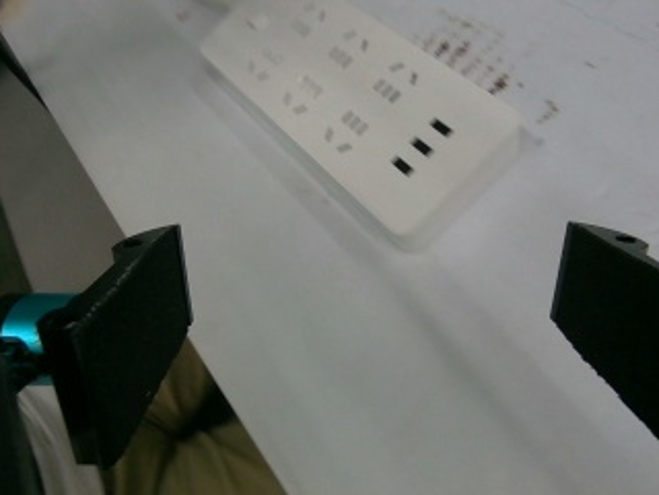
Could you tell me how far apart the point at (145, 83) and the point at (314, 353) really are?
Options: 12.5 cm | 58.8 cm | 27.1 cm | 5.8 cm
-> 27.1 cm
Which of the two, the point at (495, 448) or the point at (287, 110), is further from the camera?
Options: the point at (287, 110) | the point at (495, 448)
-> the point at (287, 110)
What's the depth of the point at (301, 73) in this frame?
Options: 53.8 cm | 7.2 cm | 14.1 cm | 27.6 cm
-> 27.6 cm
